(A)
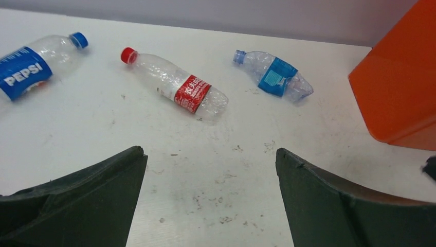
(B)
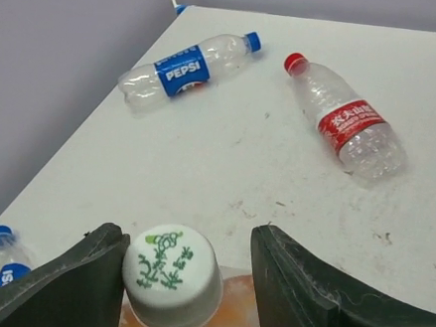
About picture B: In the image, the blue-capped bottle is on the left.
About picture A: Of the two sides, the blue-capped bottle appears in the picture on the left.
